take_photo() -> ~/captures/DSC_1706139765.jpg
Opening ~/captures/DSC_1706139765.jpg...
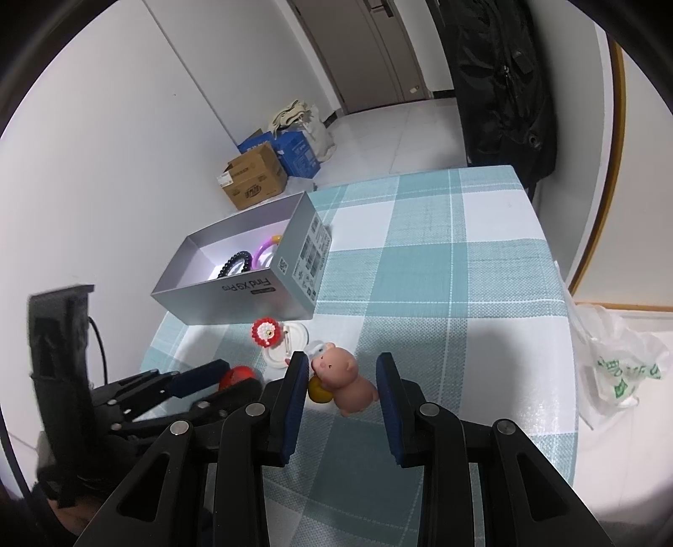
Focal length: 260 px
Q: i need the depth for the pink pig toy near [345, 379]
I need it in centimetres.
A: 11.0 cm
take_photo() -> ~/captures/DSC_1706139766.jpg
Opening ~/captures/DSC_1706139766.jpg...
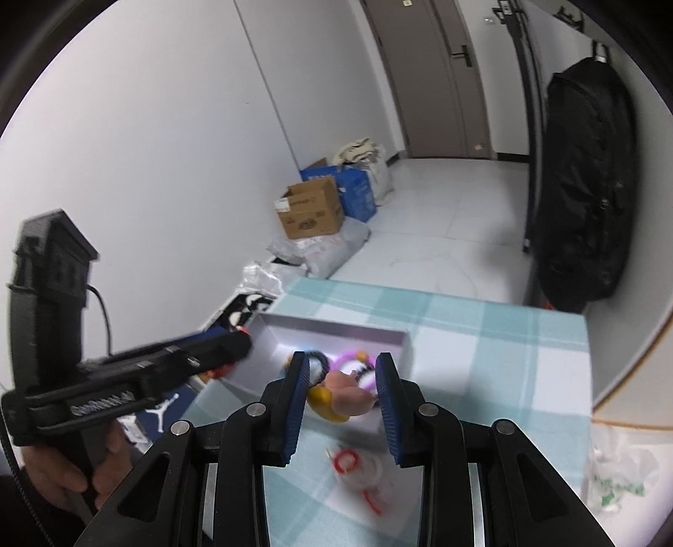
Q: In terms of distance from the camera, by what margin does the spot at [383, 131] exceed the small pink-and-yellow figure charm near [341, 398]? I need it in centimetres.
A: 188.3 cm
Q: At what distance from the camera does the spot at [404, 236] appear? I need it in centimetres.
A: 123.6 cm
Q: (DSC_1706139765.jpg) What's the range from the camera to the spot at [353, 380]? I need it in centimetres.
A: 11.3 cm
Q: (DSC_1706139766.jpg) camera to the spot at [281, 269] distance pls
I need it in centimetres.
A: 111.8 cm
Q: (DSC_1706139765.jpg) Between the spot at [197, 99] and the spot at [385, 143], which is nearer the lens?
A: the spot at [197, 99]
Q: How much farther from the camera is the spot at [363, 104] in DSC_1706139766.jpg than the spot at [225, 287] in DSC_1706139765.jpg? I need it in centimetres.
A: 148.7 cm
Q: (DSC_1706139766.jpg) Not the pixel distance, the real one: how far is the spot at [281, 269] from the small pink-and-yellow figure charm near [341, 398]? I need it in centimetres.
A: 105.0 cm
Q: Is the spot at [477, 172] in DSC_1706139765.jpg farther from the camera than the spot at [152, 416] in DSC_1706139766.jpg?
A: no
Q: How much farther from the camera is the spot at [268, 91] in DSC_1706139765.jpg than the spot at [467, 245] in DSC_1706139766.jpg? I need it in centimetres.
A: 28.0 cm
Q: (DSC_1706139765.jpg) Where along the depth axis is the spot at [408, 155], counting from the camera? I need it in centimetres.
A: 117.9 cm
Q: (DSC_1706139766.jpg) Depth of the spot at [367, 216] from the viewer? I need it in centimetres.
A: 142.3 cm
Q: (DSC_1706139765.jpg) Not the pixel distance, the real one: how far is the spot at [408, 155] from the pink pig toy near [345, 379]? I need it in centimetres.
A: 134.7 cm
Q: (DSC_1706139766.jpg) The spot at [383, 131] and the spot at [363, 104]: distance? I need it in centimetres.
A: 38.3 cm
